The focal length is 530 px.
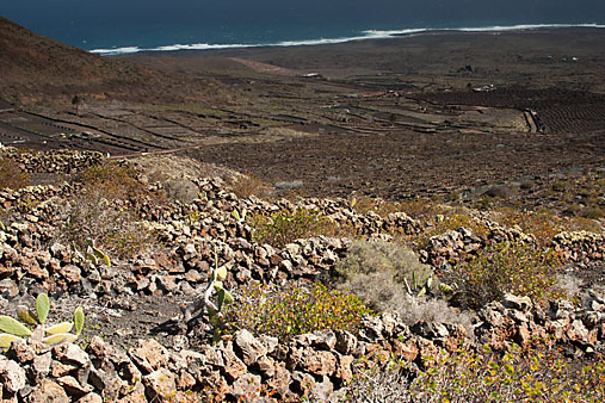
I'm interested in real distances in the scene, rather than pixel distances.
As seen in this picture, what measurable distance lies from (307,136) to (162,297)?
42.3m

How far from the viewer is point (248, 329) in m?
4.80

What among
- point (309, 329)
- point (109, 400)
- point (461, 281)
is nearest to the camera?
point (109, 400)

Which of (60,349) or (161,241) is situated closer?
(60,349)

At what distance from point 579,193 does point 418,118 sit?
129 ft

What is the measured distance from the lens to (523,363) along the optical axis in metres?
5.24

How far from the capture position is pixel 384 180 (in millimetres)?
27386

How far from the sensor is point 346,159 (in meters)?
34.7

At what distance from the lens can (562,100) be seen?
7155cm

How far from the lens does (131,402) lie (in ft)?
11.2

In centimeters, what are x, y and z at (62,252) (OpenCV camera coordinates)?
(-280, 59, 617)

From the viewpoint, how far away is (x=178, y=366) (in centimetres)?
383

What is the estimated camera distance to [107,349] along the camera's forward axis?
11.7ft

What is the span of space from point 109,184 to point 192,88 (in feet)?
199

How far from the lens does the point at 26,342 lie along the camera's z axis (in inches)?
137

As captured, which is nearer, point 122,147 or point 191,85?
point 122,147

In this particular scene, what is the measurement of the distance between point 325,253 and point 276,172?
74.3 ft

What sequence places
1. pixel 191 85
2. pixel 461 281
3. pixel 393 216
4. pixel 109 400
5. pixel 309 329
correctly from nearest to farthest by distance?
pixel 109 400, pixel 309 329, pixel 461 281, pixel 393 216, pixel 191 85

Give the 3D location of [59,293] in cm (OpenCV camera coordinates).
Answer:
(-263, 100, 572)

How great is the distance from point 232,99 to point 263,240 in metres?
62.4

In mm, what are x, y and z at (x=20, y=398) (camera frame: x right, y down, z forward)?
(-1690, 1185, 3169)

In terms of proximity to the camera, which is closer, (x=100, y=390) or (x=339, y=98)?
(x=100, y=390)

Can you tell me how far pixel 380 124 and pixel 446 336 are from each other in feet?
173
